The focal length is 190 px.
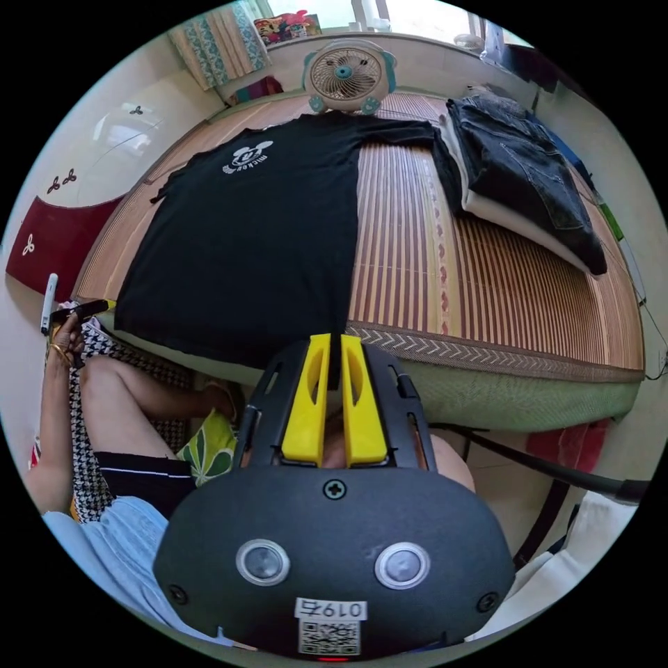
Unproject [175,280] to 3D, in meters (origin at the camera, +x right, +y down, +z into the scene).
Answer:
(-0.315, -0.116, 0.297)

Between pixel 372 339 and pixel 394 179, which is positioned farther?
pixel 394 179

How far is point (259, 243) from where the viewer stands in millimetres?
273

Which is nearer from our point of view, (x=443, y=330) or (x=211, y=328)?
(x=443, y=330)

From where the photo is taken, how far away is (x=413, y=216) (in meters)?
0.256

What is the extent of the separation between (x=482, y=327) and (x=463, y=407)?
10.8 centimetres

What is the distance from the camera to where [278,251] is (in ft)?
0.869

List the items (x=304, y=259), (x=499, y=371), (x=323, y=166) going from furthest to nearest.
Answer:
(x=323, y=166)
(x=304, y=259)
(x=499, y=371)

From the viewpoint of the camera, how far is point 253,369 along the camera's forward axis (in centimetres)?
28.7

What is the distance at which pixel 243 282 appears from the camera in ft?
0.866

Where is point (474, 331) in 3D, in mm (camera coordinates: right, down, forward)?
(172, -9, 208)

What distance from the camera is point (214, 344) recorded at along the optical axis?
0.272 m

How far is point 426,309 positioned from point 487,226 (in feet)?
0.691

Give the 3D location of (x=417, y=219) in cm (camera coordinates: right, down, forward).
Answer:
(12.6, -18.5, 25.4)

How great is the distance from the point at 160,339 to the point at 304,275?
0.346m

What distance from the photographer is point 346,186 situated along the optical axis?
0.281m

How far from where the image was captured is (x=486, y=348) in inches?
7.85

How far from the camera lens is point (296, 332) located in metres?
0.241

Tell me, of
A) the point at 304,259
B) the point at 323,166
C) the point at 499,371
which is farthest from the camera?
the point at 323,166

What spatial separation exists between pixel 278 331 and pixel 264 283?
2.94 inches

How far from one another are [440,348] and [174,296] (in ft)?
1.474

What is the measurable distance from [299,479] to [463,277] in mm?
284
